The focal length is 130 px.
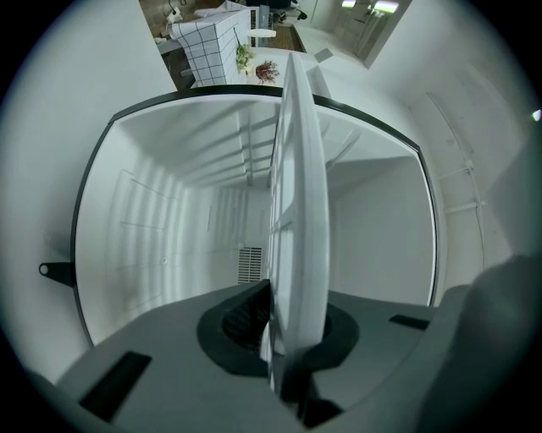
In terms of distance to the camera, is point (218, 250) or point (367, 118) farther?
point (218, 250)

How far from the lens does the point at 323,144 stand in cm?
13.9

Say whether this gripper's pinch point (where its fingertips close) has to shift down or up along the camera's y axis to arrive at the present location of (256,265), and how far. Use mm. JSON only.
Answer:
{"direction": "down", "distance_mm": 51}

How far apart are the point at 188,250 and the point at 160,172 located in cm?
17.2

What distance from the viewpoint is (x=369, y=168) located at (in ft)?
0.550

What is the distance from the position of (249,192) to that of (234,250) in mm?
134

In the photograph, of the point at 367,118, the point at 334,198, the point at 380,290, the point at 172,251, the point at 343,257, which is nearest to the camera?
the point at 367,118

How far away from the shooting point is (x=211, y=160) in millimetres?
176

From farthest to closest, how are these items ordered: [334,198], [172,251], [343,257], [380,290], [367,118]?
[334,198]
[343,257]
[172,251]
[380,290]
[367,118]

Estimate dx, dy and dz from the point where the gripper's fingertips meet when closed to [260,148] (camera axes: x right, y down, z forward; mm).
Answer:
(-22, -142, 44)

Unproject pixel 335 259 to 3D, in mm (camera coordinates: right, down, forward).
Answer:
(154, 102, 282)

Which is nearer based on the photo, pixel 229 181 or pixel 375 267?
pixel 375 267

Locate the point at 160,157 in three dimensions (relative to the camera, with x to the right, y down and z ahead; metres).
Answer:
(-0.175, -0.094, 0.154)

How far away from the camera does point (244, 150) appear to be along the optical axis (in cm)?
15.6

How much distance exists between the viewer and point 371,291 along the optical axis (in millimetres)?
175

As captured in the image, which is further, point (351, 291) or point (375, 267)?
point (351, 291)

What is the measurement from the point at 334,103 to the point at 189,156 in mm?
202

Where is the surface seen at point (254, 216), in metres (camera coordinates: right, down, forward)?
(-0.038, 0.000, 0.280)

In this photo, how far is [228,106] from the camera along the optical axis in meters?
0.094

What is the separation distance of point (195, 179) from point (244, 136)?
161 millimetres

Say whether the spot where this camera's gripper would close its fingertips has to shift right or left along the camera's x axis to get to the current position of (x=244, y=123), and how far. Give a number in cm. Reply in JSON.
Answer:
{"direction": "left", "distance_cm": 3.6}

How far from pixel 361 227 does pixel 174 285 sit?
1.350ft

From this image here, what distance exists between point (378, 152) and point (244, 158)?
7.36 inches

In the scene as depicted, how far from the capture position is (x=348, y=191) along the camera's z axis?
253 millimetres

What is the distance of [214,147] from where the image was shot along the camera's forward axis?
0.149 m

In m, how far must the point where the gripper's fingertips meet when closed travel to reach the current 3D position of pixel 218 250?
0.197

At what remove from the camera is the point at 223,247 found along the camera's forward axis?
0.264m
